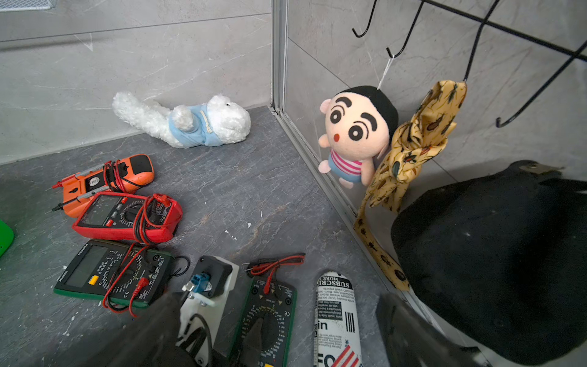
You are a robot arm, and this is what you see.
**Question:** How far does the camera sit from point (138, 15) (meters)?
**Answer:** The camera is 0.452 m from point (138, 15).

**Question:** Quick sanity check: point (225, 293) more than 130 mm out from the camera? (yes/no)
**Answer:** yes

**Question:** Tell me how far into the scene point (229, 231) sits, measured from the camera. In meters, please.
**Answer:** About 0.415 m.

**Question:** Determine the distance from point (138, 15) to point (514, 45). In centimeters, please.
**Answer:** Approximately 63.6 cm.

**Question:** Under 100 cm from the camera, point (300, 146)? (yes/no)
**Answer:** yes

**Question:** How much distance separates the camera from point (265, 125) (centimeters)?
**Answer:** It's roughly 62.1 cm from the lens.

